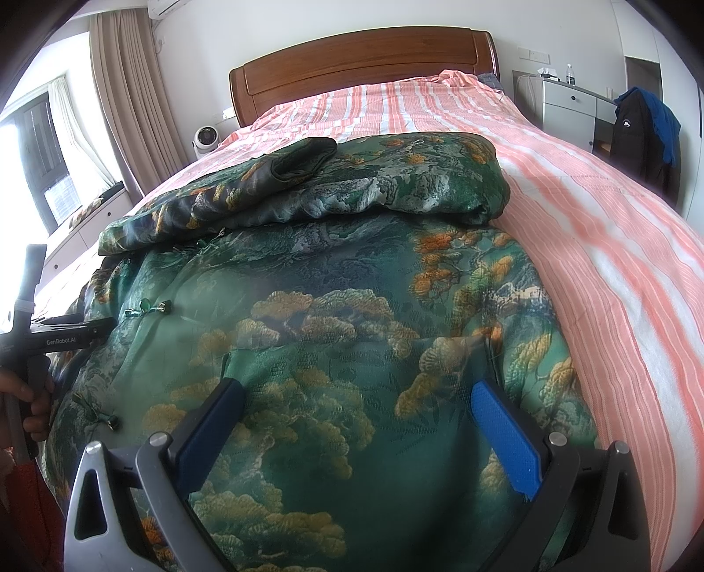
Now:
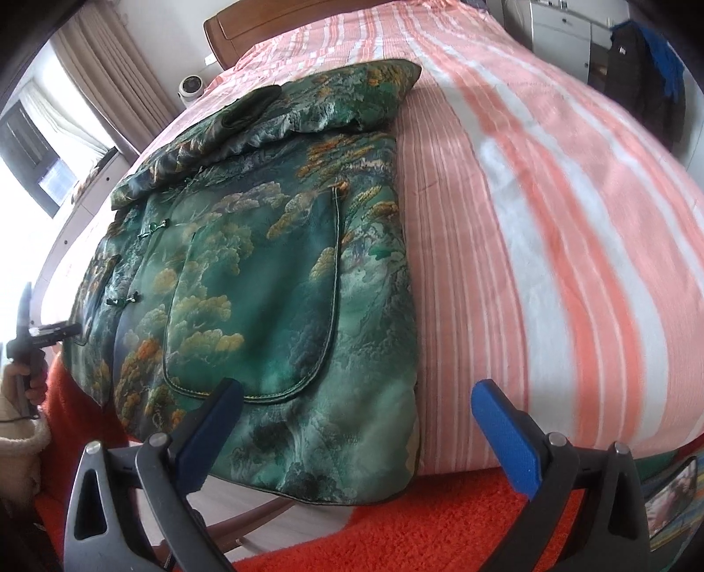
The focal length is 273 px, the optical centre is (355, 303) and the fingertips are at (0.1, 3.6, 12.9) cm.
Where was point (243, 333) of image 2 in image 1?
out of view
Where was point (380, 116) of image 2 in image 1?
[500, 207]
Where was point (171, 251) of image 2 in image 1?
[177, 367]
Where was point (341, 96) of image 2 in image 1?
[451, 169]
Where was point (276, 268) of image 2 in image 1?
[430, 473]
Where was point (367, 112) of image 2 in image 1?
[493, 199]
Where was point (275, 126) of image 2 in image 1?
[354, 192]
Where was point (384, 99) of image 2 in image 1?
[501, 184]
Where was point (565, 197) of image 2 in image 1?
[672, 320]
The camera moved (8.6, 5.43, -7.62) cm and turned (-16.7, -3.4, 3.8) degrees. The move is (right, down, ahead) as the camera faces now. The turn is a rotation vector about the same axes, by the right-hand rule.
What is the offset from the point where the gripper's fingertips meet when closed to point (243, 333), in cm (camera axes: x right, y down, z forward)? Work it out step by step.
Match in image 1: out of view, so can't triangulate
Estimated depth ≈ 15.2 cm
Right of the camera ≈ -6.7 cm
Down from the camera ≈ 1.8 cm
From the fingertips = (right, down, depth) - fingertips = (-6.7, 1.8, 15.2) - (0.1, 3.6, 12.9) = (-6.8, -1.8, 2.3) cm
Would closing now pinch that exact spot? no
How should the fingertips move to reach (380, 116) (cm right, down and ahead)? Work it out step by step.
Match in image 1: (500, 207)
Lens distortion: too large to triangulate
Estimated depth ≈ 21.4 cm
Right of the camera ≈ 2.4 cm
Down from the camera ≈ -17.8 cm
From the fingertips = (right, down, depth) - fingertips = (2.4, -17.8, 21.4) - (0.1, 3.6, 12.9) = (2.3, -21.4, 8.5) cm
Would closing now pinch that exact spot? no
